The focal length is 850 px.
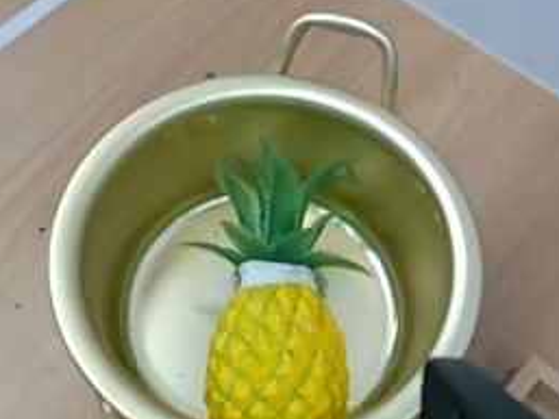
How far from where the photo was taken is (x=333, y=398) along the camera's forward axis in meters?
0.323

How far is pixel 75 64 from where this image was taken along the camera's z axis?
1.502 feet

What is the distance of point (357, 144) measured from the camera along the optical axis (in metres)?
0.366

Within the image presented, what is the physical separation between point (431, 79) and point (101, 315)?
225mm

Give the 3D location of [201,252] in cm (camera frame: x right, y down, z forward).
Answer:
(-3.6, 2.0, 39.6)

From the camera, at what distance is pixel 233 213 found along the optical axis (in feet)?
1.328

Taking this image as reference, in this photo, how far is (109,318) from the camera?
14.31 inches

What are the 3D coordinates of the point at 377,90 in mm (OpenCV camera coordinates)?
(53, -65, 457)

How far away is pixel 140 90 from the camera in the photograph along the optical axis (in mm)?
451

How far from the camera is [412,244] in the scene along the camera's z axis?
0.369 meters

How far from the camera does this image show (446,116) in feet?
1.482

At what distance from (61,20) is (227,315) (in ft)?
0.734

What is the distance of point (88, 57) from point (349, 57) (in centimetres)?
14.3

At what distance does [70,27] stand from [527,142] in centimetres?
25.8

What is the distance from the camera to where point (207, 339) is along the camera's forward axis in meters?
0.376

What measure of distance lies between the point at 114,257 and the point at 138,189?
31 mm

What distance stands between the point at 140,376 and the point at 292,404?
81mm

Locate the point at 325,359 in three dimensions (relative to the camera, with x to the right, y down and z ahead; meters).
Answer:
(0.017, 0.057, 0.325)
